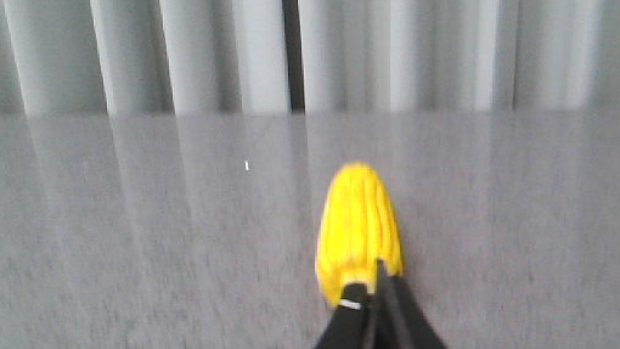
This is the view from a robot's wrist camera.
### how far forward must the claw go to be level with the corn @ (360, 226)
Roughly 8.6 in ahead of the tips.

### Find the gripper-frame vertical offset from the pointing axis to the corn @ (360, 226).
It's 3.5 in down.

